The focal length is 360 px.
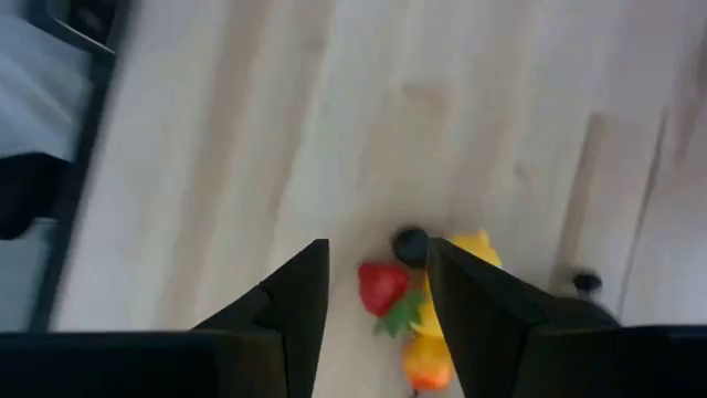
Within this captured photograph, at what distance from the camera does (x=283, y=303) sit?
0.066 meters

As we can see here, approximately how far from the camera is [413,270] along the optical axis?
8.68 inches

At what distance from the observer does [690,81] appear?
0.726 feet

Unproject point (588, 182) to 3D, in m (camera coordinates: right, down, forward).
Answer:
(0.149, -0.009, 0.224)

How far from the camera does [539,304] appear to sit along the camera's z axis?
6.5 cm

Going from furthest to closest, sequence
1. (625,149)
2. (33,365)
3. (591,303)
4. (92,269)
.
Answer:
(92,269)
(625,149)
(591,303)
(33,365)

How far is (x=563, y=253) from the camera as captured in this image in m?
0.223

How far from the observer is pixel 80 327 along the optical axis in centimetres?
24.6

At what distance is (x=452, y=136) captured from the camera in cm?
23.2

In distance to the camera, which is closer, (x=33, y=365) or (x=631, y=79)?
(x=33, y=365)

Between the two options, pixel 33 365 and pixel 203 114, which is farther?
pixel 203 114

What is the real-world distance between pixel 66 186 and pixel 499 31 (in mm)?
315

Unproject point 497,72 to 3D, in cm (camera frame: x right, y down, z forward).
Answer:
(9.5, -8.1, 23.1)

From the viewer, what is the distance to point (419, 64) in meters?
0.235

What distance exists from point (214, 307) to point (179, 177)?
9.1 cm

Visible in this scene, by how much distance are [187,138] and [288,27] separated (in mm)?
103

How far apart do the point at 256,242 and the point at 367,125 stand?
4.19 inches
